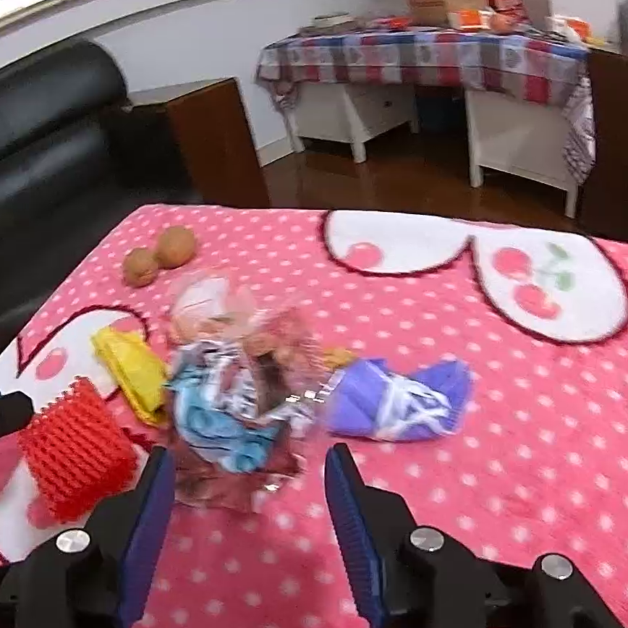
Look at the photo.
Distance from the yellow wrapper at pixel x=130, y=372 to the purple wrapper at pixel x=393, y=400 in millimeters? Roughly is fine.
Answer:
Between the purple wrapper at pixel x=393, y=400 and the yellow wrapper at pixel x=130, y=372, the distance is 155 millimeters.
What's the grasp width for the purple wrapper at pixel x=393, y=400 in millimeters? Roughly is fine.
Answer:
The true width of the purple wrapper at pixel x=393, y=400 is 33 millimeters.
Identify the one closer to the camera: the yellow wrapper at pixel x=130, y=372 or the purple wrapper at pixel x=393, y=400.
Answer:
Between the yellow wrapper at pixel x=130, y=372 and the purple wrapper at pixel x=393, y=400, the one closer to the camera is the purple wrapper.
